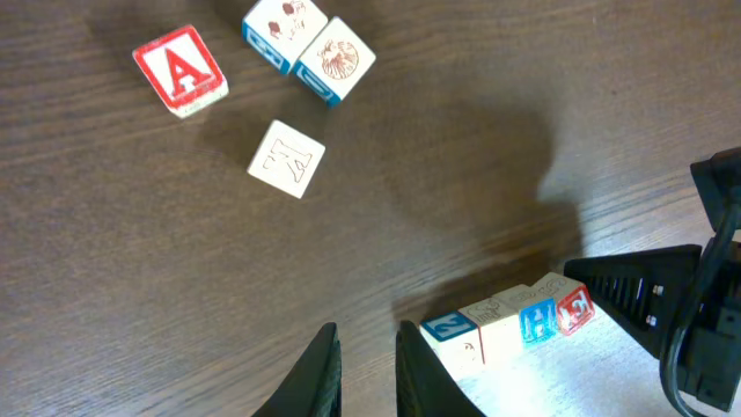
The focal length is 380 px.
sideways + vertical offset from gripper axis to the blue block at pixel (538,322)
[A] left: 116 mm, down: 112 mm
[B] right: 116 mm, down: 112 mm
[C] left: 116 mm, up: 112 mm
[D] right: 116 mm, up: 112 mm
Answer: B
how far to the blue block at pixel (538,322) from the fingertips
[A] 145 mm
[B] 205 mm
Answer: B
